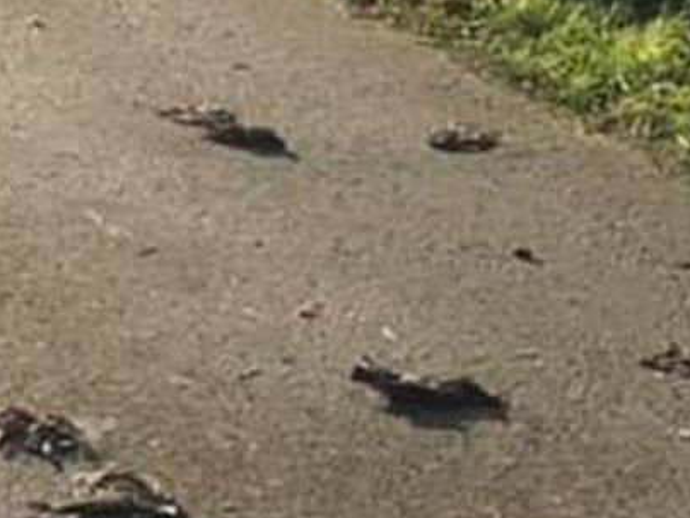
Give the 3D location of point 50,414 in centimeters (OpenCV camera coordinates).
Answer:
(-55, 29, 518)

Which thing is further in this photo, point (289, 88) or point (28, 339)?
point (289, 88)

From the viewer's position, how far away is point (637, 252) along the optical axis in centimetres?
637

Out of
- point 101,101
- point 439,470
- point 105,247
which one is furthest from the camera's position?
point 101,101

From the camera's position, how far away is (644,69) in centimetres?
777

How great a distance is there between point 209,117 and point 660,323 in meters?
1.80

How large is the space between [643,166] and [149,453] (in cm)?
239

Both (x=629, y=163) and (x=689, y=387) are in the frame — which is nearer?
(x=689, y=387)

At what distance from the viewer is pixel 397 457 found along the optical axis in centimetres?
510

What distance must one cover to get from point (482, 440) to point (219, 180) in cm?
174

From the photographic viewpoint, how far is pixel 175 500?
4837 millimetres

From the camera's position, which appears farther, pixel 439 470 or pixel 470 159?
pixel 470 159

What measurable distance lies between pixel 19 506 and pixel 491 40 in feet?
12.3

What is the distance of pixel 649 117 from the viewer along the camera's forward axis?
742cm

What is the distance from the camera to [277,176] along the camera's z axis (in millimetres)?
6820

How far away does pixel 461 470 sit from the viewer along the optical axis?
5054 millimetres

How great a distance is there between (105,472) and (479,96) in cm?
297

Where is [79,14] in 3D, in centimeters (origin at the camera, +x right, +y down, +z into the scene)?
(-81, -74, 842)

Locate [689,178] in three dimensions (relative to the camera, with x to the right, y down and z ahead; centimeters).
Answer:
(86, -20, 698)

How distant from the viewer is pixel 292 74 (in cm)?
780

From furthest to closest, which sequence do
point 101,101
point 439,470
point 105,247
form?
point 101,101, point 105,247, point 439,470

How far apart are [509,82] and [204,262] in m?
1.92

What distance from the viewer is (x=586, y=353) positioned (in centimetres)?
569
